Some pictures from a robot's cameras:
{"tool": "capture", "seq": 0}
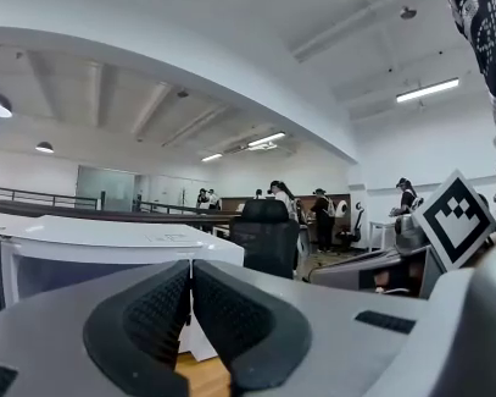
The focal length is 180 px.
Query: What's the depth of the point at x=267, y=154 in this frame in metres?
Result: 5.17
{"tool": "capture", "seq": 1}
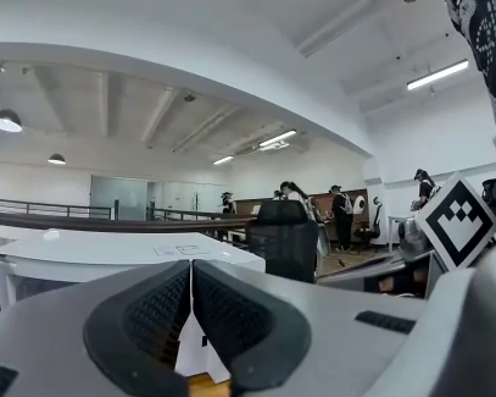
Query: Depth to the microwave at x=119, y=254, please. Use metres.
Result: 0.25
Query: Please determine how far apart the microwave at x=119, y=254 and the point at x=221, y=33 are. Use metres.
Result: 2.25
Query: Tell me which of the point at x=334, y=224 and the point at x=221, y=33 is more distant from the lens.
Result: point at x=334, y=224
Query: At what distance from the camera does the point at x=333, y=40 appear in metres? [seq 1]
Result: 2.39
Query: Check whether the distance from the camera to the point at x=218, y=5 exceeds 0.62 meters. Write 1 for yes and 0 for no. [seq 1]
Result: 1
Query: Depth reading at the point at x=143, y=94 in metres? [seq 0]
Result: 3.44
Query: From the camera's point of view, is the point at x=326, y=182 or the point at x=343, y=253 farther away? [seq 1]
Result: point at x=326, y=182
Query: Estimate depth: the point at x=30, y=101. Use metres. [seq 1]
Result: 1.85
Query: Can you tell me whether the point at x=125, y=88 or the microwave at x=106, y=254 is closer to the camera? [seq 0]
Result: microwave at x=106, y=254
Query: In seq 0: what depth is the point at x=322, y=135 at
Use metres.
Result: 2.92
